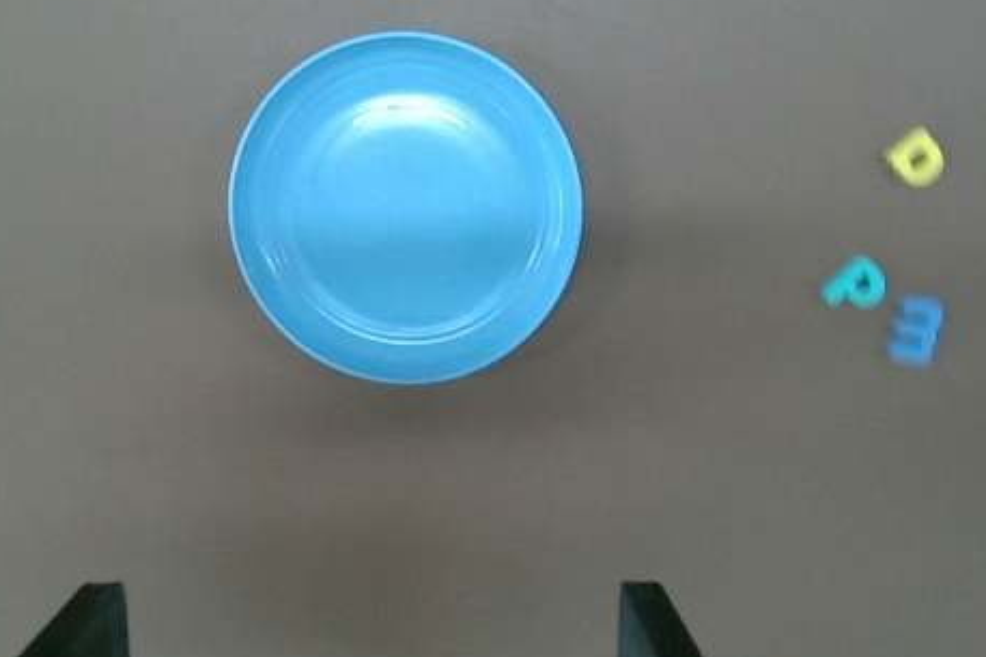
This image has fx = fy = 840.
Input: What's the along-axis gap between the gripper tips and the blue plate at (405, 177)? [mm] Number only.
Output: 322
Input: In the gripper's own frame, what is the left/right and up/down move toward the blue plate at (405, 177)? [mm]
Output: 3 left, then 96 up
